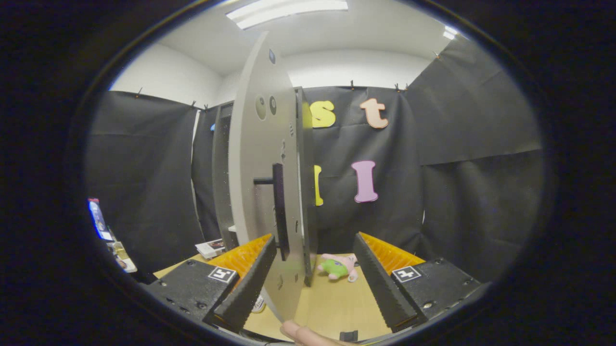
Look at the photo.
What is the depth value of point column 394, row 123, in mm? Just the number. 943
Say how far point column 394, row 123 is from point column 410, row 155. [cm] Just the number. 28.3
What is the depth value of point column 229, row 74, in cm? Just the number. 148.1
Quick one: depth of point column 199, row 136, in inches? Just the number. 39.9
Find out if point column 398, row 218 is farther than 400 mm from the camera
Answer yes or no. Yes.
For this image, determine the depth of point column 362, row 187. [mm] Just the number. 980
